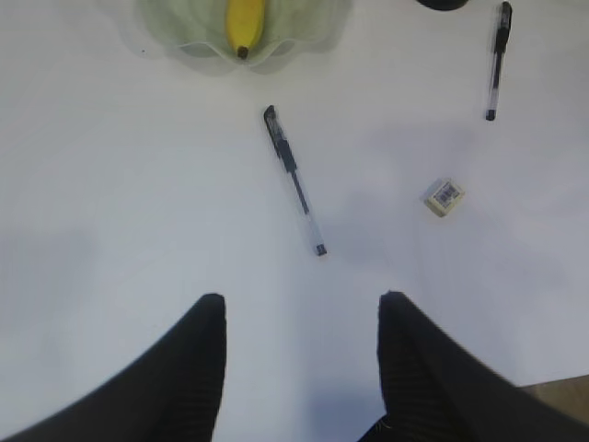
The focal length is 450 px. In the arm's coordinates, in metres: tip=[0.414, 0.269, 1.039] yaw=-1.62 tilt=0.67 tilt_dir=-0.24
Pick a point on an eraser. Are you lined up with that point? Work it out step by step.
Eraser: at (444, 195)
Where the gripper would land, going straight down: (250, 335)
Offset right in the picture ~ 0.175 m
Offset up in the picture ~ 0.129 m
Picture right, in the arm's axes = (cos(yaw), sin(yaw)) = (cos(-1.62), sin(-1.62)) = (-0.049, -0.999)
Picture up, in the arm's axes = (-sin(yaw), cos(yaw)) = (0.999, -0.049)
Move = offset right * picture right + offset up * picture up = 0.175 * (-0.049, -0.999) + 0.129 * (0.999, -0.049) = (0.120, -0.181) m
Goal = tip + move = (0.414, 0.269) + (0.120, -0.181) = (0.534, 0.088) m
Length of the move = sqrt(0.120**2 + (-0.181)**2) = 0.217 m
Lined up (within 0.02 m)? 0.217 >= 0.02, so no
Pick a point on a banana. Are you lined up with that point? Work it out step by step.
Banana: at (244, 22)
Where the gripper would land, going straight down: (250, 335)
Offset right in the picture ~ -0.018 m
Offset up in the picture ~ 0.273 m
Picture right, in the arm's axes = (cos(yaw), sin(yaw)) = (cos(-1.62), sin(-1.62)) = (-0.049, -0.999)
Picture up, in the arm's axes = (-sin(yaw), cos(yaw)) = (0.999, -0.049)
Move = offset right * picture right + offset up * picture up = -0.018 * (-0.049, -0.999) + 0.273 * (0.999, -0.049) = (0.274, 0.005) m
Goal = tip + move = (0.414, 0.269) + (0.274, 0.005) = (0.688, 0.274) m
Length of the move = sqrt(0.274**2 + 0.005**2) = 0.274 m
Lined up (within 0.02 m)? 0.274 >= 0.02, so no
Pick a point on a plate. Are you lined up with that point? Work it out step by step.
Plate: at (304, 38)
Where the gripper would land, going straight down: (250, 335)
Offset right in the picture ~ 0.044 m
Offset up in the picture ~ 0.294 m
Picture right, in the arm's axes = (cos(yaw), sin(yaw)) = (cos(-1.62), sin(-1.62)) = (-0.049, -0.999)
Picture up, in the arm's axes = (-sin(yaw), cos(yaw)) = (0.999, -0.049)
Move = offset right * picture right + offset up * picture up = 0.044 * (-0.049, -0.999) + 0.294 * (0.999, -0.049) = (0.292, -0.058) m
Goal = tip + move = (0.414, 0.269) + (0.292, -0.058) = (0.706, 0.211) m
Length of the move = sqrt(0.292**2 + (-0.058)**2) = 0.298 m
Lined up (within 0.02 m)? 0.298 >= 0.02, so no
